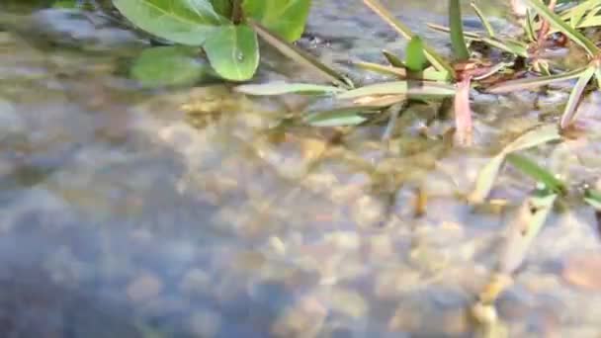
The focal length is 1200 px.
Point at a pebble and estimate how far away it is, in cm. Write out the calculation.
Location: (144, 288)
Edge pixels: (128, 295), (161, 281)
Size in pixels = √((161 - 128)² + (295 - 281)²) = 36 px
Physical size ≈ 1.3 cm
Depth = focal length × physical size / size in pixels = 1200 × 1.3 / 36 = 43.3 cm
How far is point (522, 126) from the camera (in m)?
0.529
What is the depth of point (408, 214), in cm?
46.0
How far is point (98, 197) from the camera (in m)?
0.461
